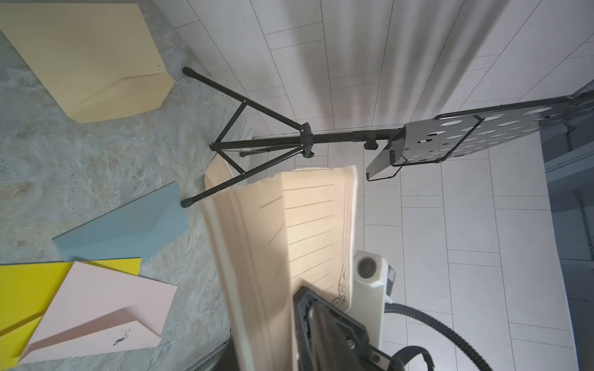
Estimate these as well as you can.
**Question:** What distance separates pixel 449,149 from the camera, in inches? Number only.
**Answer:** 12.8

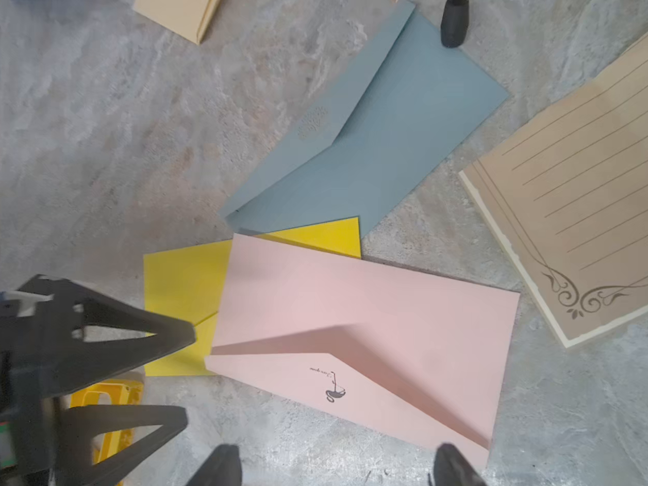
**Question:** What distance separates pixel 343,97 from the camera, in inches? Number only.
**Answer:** 11.5

